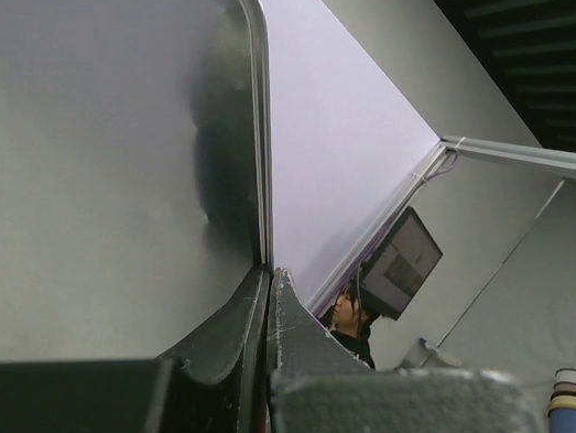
Query: Distance from camera: which is greater, the spot at (228, 288) or the spot at (452, 289)?
Result: The spot at (452, 289) is farther.
Query: Range to the spot at (341, 169) in millimetres?
Result: The spot at (341, 169) sits about 876 mm away.
Query: 400 mm: is the spot at (368, 213) farther than that from the camera? Answer yes or no.
Result: yes
Query: Between the spot at (272, 342) and the spot at (368, 213), what's the distance in millimetres?
Result: ~844 mm
Query: For this image, determine the depth of the spot at (272, 342). (in millimetres)
Result: About 83 mm from the camera.
Query: For this image, determine the depth of the spot at (558, 202). (in millimetres)
Result: 3962 mm or so.
Query: does the spot at (558, 54) exceed 2000 mm in distance from the camera
Answer yes or no.
Result: yes
